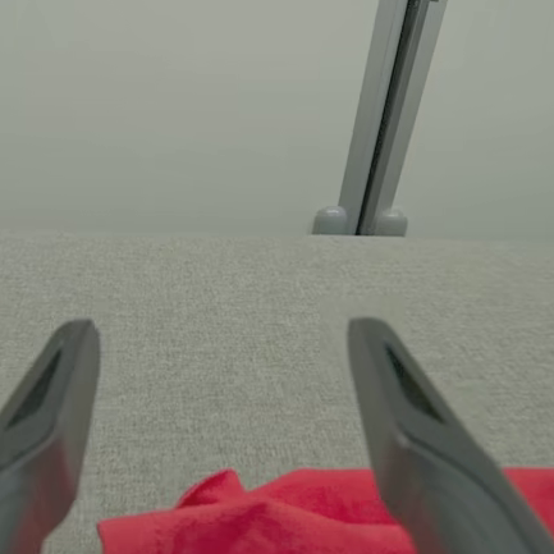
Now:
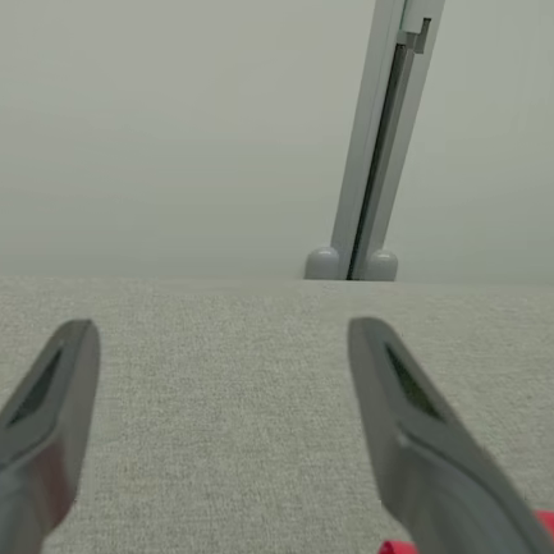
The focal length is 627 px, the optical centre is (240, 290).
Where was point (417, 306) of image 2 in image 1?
[433, 260]
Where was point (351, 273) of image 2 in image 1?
[360, 228]
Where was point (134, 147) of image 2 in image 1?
[137, 100]
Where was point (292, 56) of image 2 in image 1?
[301, 4]
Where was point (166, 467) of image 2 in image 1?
[177, 421]
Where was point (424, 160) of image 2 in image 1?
[436, 115]
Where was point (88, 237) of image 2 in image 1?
[90, 194]
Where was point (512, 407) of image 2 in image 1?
[535, 362]
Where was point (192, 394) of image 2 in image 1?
[202, 347]
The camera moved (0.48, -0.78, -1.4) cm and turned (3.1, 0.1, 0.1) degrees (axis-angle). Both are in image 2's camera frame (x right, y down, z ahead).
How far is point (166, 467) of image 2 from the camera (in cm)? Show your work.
Same point in image 1: (177, 421)
Lens distortion: small
With the camera's turn undone = (177, 421) rotated by (-3.1, -0.1, -0.1) degrees = (175, 457)
Shift in y = 457 − 467 = -10 px
Pixels from centre = 457 − 290 = 167 px
Depth = (focal length × move down − pixels from centre × move ahead) ÷ shift = (627 × (-0.78) − 167 × (-1.4)) ÷ (-10) = (-489.06 − (-233.8)) ÷ (-10) = -255.26 ÷ (-10) = 25.5 cm
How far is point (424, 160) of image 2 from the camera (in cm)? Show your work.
Same point in image 1: (436, 115)
Lens distortion: small
With the camera's turn undone = (436, 115) rotated by (-3.1, -0.1, -0.1) degrees = (432, 151)
Shift in y = 151 − 160 = -9 px, too small to triangulate
Estimated depth ≈ 71.9 cm
